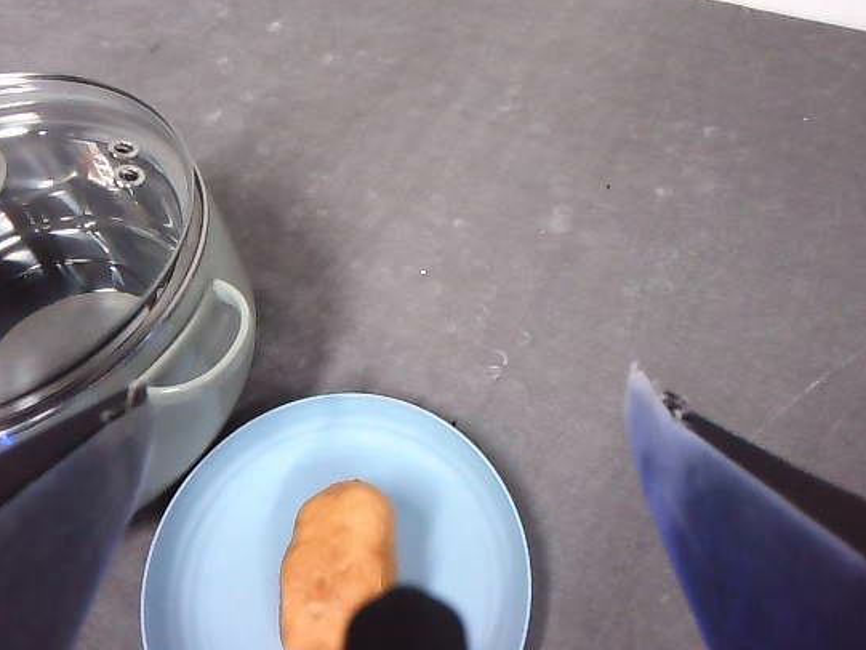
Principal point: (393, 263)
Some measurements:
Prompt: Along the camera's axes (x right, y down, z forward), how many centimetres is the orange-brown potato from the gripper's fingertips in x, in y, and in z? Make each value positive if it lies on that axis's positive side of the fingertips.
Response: (-2.5, 11.6, 20.9)

